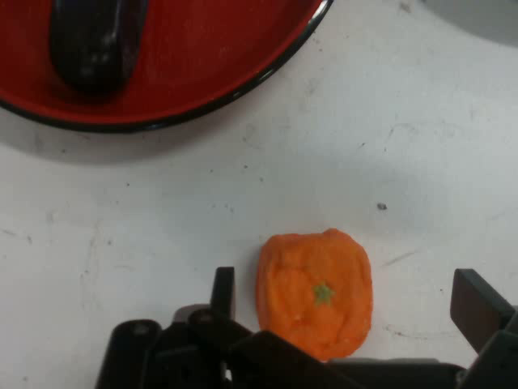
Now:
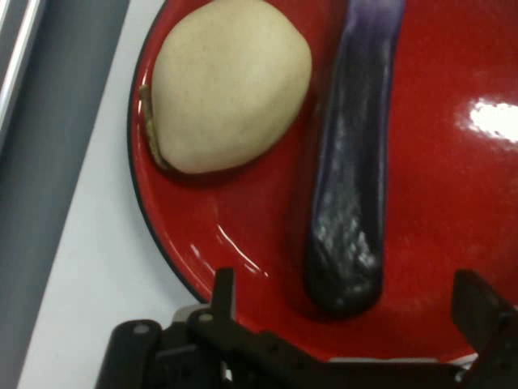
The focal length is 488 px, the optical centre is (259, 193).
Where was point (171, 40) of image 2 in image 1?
out of view
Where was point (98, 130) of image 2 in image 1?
out of view
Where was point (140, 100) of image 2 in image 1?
out of view
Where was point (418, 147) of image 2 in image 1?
out of view
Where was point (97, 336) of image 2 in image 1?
out of view
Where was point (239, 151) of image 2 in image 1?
out of view
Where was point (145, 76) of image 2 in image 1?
out of view
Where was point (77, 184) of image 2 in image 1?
out of view
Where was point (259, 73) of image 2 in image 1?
out of view
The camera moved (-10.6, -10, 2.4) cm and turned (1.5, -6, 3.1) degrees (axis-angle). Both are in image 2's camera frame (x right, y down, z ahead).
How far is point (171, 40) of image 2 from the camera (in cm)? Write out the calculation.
In image 1: out of view, so can't triangulate
Depth: about 22.8 cm
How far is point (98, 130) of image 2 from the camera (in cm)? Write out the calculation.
In image 1: out of view, so can't triangulate
Depth: about 29.8 cm
